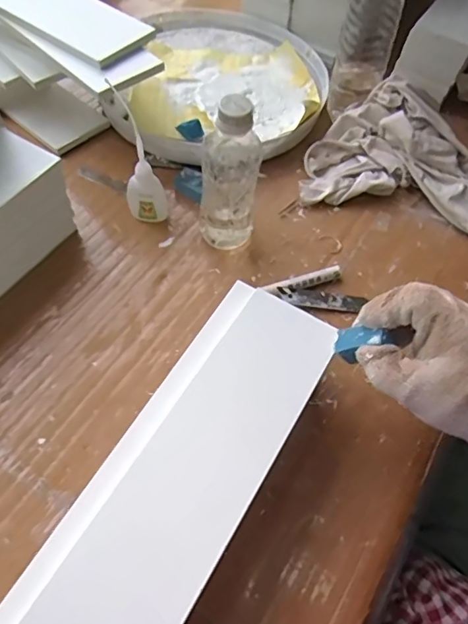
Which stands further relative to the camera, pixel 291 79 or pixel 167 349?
pixel 291 79

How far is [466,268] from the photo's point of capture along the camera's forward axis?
549 millimetres

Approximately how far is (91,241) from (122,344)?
0.440ft

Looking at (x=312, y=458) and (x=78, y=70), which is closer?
(x=312, y=458)

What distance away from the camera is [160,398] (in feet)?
1.188

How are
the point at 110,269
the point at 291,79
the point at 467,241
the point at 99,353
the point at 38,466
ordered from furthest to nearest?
the point at 291,79 > the point at 467,241 > the point at 110,269 > the point at 99,353 > the point at 38,466

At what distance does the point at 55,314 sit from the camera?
47.6 cm

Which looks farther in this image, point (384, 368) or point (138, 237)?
point (138, 237)

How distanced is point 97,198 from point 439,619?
0.536m

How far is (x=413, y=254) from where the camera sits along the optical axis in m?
0.545

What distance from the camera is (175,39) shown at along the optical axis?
72.0cm

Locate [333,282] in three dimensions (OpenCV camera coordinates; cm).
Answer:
(10.5, -3.1, 51.9)

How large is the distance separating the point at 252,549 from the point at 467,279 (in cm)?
36.5

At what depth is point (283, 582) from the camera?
1.213ft

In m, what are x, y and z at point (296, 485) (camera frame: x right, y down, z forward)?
(0.052, 0.144, 0.406)

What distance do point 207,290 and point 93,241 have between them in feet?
0.459

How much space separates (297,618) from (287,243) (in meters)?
0.354

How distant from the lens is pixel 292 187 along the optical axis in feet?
1.932

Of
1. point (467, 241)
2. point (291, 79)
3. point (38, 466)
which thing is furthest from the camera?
point (291, 79)

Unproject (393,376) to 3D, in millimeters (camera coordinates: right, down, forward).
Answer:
(111, 45, 343)

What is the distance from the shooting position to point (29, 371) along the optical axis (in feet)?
1.464

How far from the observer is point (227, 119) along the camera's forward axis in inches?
16.00

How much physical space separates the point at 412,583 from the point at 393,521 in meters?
0.097
